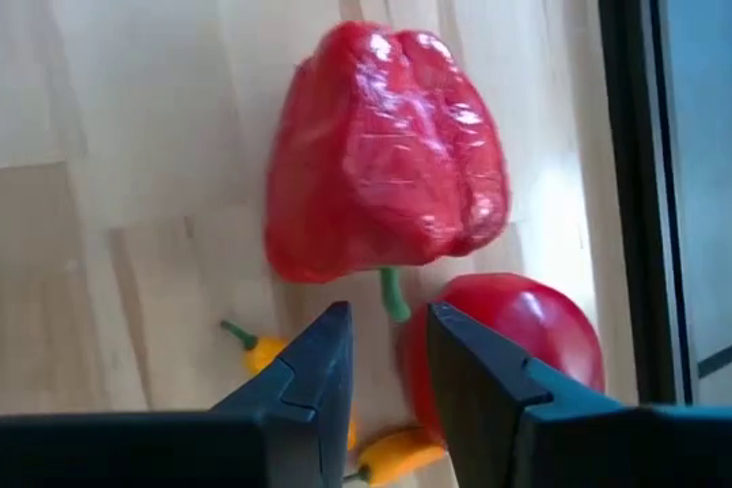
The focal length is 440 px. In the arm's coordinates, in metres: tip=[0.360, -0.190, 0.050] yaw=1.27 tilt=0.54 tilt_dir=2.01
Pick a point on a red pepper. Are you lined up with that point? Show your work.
Red pepper: pixel (389, 155)
Going straight down, the gripper lands at: (320, 294)
Gap right in the image: about -0.004 m
Gap up in the image: about 0.040 m
Image right, in the arm's axes = (cos(yaw), sin(yaw)) = (cos(1.27), sin(1.27)) = (0.296, 0.955)
Image up, in the arm's axes = (-sin(yaw), cos(yaw)) = (-0.955, 0.296)
Move = gap right * image right + gap up * image up = -0.004 * (0.296, 0.955) + 0.040 * (-0.955, 0.296) = (-0.039, 0.008) m
Target = tip + move = (0.360, -0.190) + (-0.039, 0.008) = (0.321, -0.182) m
Distance to move = sqrt((-0.039)^2 + 0.008^2) = 0.040 m
Lined up (within 0.02 m)? 0.040 >= 0.02, so no
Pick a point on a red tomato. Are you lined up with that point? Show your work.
Red tomato: pixel (538, 318)
Going straight down, the gripper lands at: (320, 294)
Gap right in the image: about 0.055 m
Gap up in the image: about -0.005 m
Image right, in the arm's axes = (cos(yaw), sin(yaw)) = (cos(1.27), sin(1.27)) = (0.296, 0.955)
Image up, in the arm's axes = (-sin(yaw), cos(yaw)) = (-0.955, 0.296)
Move = gap right * image right + gap up * image up = 0.055 * (0.296, 0.955) + (-0.005) * (-0.955, 0.296) = (0.021, 0.051) m
Target = tip + move = (0.360, -0.190) + (0.021, 0.051) = (0.381, -0.139) m
Distance to move = sqrt(0.021^2 + 0.051^2) = 0.055 m
Lined up (within 0.02 m)? 0.055 >= 0.02, so no
